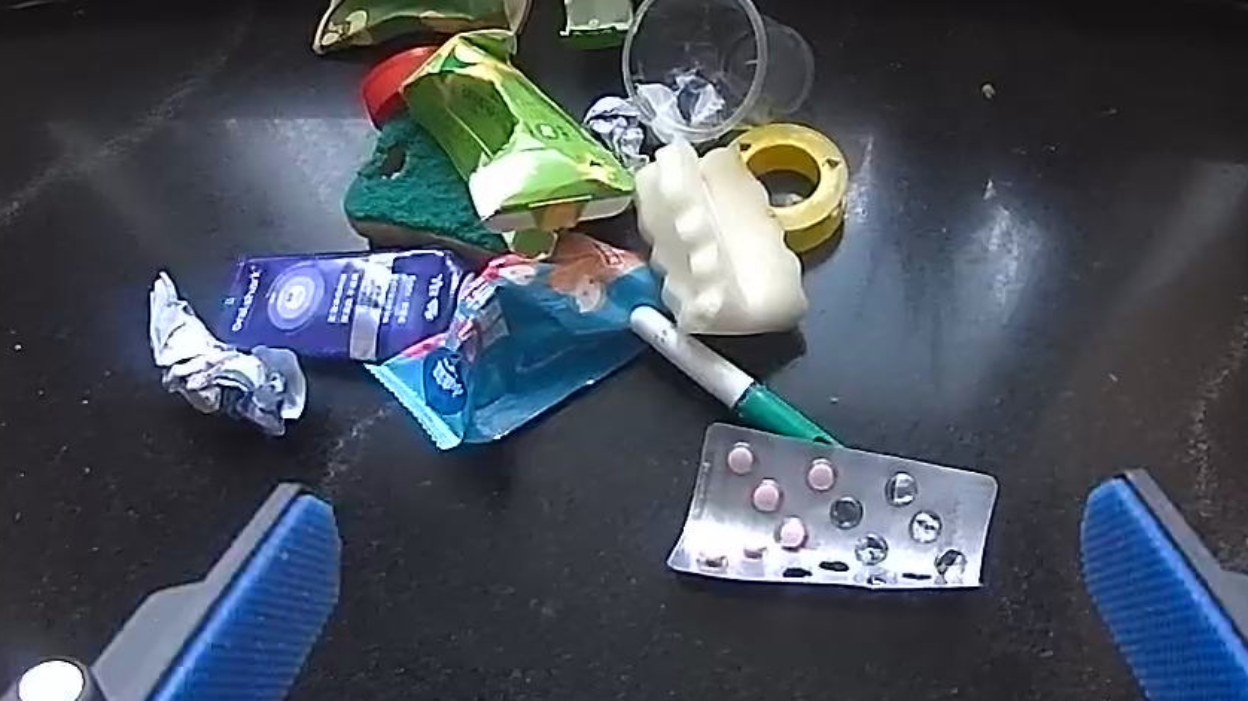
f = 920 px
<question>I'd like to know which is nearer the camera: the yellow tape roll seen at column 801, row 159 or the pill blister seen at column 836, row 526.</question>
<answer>The pill blister is closer to the camera.</answer>
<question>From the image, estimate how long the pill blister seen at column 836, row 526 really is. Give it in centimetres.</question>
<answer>Looks like 11.4 centimetres.</answer>
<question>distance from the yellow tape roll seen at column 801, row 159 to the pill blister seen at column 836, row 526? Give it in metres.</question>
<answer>About 0.159 metres.</answer>
